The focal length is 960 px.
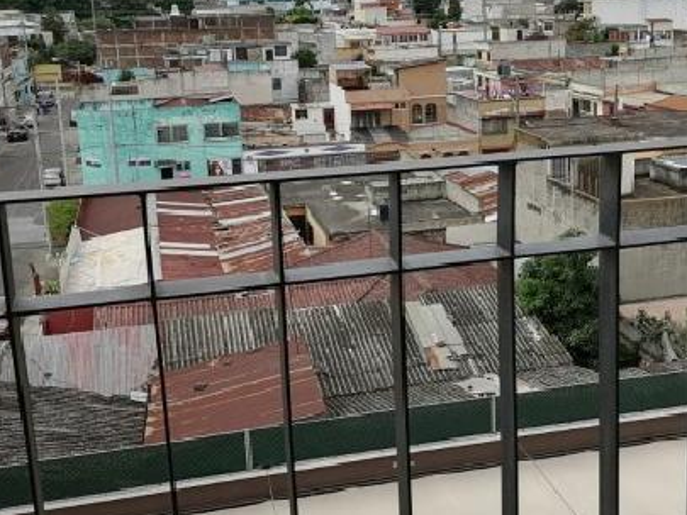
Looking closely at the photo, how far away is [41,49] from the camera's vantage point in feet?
113

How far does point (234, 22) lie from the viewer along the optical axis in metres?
32.9

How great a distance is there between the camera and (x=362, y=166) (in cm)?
155

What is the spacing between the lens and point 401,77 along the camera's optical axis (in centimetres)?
2072

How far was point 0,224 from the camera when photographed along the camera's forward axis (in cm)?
147

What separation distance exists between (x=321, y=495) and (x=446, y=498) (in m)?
0.80

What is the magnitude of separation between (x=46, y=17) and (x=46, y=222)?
92.5ft

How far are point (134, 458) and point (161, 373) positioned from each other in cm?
485

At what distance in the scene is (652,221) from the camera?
29.6ft

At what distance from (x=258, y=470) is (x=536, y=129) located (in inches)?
370

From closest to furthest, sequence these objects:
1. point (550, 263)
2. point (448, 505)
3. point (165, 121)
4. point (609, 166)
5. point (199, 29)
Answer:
1. point (609, 166)
2. point (448, 505)
3. point (550, 263)
4. point (165, 121)
5. point (199, 29)

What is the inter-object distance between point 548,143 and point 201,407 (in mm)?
7428

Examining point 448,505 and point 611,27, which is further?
point 611,27

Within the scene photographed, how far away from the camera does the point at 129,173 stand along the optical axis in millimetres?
17177

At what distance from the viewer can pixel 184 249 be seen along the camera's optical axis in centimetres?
919

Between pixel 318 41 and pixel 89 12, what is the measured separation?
14.2 m

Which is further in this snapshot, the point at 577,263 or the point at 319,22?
the point at 319,22

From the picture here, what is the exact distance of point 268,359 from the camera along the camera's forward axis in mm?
7804

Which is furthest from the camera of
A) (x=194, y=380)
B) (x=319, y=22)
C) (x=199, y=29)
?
(x=319, y=22)

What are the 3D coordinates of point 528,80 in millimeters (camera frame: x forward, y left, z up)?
(21784, -4293, 4123)

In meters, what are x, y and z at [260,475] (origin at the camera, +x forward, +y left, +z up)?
(6.12, 0.51, -1.36)

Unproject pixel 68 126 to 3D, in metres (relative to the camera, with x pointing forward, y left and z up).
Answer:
(22.73, 6.34, 3.07)

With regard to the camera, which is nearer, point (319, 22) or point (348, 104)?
point (348, 104)
